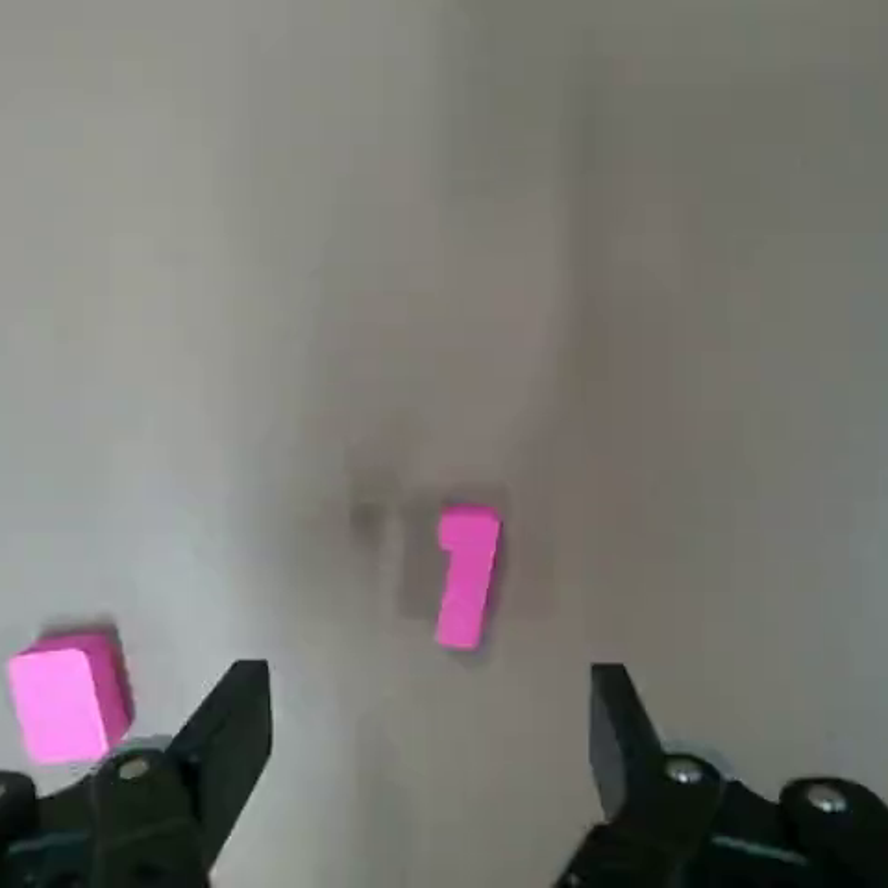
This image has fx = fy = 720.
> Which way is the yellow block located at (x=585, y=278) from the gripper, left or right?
Yellow block not visible
